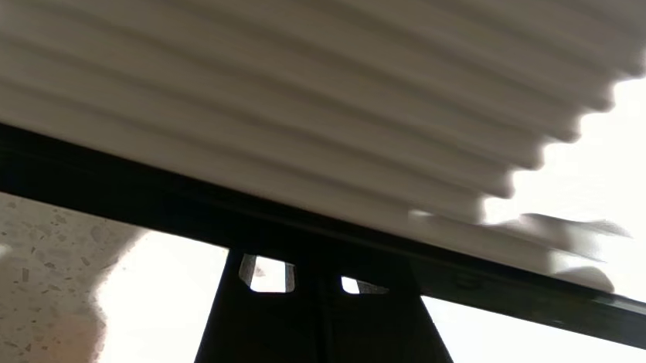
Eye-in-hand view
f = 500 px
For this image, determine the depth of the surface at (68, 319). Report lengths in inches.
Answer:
~6.4 inches
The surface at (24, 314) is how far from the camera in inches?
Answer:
~6.2 inches
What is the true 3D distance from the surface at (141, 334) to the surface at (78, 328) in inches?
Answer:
~0.9 inches
